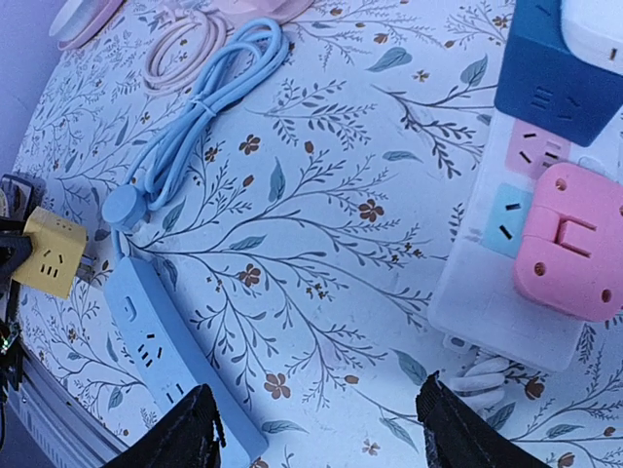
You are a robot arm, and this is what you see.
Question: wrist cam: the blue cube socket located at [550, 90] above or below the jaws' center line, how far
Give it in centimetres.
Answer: up 9.6

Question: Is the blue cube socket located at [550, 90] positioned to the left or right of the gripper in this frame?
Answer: right

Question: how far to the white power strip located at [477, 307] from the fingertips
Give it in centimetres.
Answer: 8.8

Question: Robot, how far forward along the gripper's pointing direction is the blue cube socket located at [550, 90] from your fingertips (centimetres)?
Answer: 6.5

